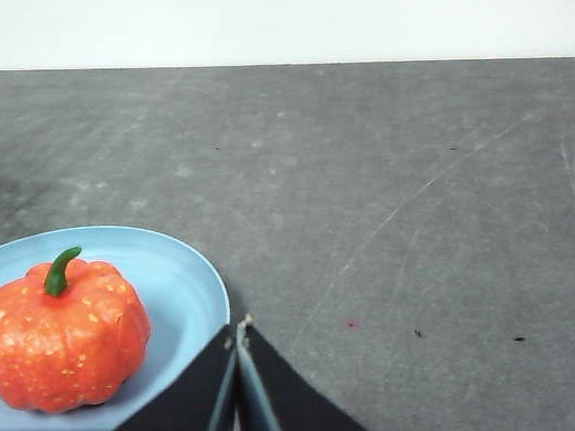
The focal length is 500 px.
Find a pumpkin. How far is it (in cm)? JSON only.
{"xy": [65, 336], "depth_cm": 22.6}
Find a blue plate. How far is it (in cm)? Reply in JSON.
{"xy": [173, 264], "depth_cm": 33.0}
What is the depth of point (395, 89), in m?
0.596
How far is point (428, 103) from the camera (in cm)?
55.5
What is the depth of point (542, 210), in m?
0.371
